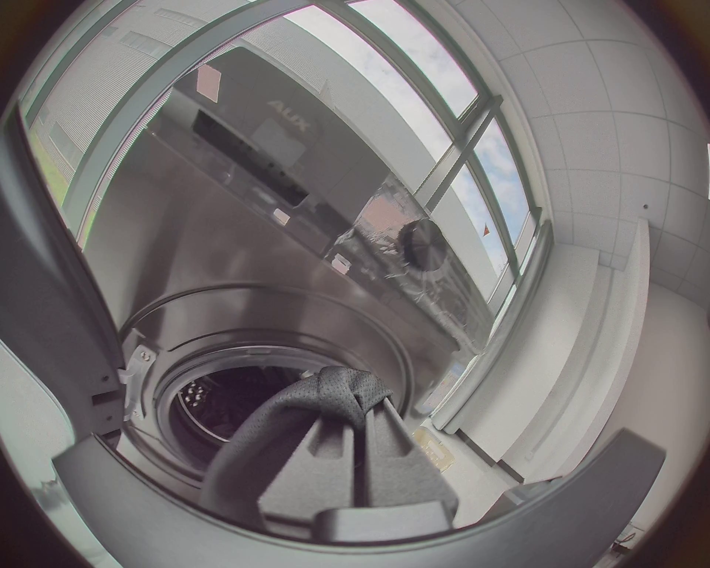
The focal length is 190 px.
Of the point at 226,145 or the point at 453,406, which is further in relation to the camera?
the point at 453,406

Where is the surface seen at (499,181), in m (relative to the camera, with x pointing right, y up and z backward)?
(1.331, 0.935, -1.362)

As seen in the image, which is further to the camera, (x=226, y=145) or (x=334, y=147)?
(x=334, y=147)

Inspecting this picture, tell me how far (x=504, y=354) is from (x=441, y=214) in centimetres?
167.5

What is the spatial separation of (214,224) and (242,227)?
0.075ft

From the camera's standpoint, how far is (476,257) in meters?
1.51

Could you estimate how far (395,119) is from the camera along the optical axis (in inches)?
35.68

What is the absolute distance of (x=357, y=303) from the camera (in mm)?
199

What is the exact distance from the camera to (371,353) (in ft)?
0.77

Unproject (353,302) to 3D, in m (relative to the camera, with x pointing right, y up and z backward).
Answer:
(-0.001, -0.019, -0.197)

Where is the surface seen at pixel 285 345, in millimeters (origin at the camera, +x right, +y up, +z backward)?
(-71, -64, -188)

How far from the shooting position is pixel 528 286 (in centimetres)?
167.8

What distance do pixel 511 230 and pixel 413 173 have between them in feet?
4.84

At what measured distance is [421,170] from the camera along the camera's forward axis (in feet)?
3.53

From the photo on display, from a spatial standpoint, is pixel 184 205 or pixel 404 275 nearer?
pixel 184 205

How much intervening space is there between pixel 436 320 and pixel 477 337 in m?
0.14

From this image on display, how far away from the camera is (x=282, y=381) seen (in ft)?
1.68

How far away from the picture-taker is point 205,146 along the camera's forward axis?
10.6 cm

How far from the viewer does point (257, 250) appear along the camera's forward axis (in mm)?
147

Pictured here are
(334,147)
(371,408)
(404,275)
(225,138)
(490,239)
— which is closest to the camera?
(371,408)

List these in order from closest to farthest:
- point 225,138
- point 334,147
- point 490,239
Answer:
point 225,138
point 334,147
point 490,239

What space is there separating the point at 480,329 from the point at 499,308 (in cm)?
200.7

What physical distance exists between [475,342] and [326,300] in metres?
0.29
